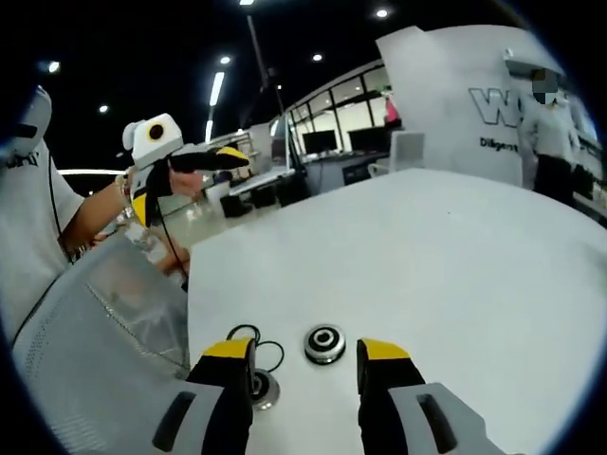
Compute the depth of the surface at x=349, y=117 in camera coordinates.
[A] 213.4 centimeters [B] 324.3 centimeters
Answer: B
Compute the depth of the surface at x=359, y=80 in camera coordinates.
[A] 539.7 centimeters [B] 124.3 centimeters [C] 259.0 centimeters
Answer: C
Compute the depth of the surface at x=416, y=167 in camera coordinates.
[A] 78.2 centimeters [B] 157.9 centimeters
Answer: B
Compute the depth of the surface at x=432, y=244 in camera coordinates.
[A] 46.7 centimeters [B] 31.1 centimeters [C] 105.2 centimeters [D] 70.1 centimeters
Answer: B
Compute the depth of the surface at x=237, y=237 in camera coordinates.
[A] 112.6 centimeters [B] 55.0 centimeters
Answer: B
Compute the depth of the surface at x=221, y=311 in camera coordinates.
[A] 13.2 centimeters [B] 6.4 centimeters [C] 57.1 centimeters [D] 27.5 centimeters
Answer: D
